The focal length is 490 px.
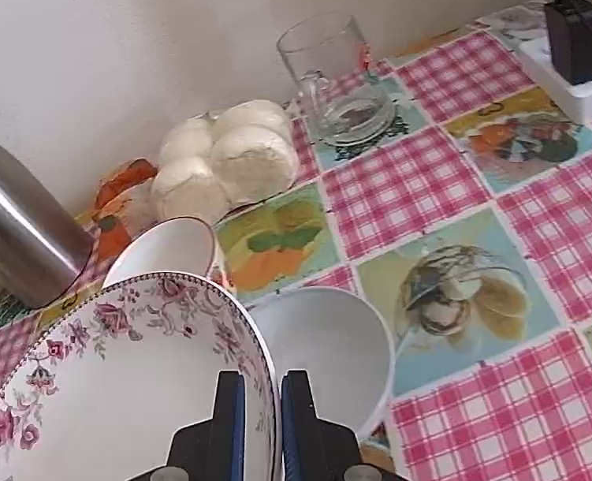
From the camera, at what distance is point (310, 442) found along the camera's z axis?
8.5 centimetres

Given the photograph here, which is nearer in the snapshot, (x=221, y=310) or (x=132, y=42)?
(x=221, y=310)

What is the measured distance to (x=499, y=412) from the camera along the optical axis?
0.809 feet

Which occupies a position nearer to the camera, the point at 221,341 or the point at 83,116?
the point at 221,341

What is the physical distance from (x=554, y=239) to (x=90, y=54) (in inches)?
22.20

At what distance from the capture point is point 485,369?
0.268 meters

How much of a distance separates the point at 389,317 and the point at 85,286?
36.2 cm

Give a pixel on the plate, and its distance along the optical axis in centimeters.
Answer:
(131, 397), 18.6 centimeters

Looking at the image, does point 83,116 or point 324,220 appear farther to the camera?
point 83,116

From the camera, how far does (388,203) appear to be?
1.294ft

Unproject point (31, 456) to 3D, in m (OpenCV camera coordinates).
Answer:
(-0.123, 0.101, 0.186)

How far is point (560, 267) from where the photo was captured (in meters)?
0.289

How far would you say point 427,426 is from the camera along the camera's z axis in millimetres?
260

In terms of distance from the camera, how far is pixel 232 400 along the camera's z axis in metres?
0.104

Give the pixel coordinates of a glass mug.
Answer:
[336, 81]

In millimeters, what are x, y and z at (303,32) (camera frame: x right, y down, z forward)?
(11, -213, 466)

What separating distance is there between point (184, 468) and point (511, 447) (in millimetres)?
217

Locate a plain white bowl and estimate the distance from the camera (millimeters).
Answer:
(328, 349), 293 millimeters

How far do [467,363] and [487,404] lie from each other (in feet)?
0.102

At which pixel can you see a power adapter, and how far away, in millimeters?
[572, 42], 323 millimeters

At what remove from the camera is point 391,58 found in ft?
1.840
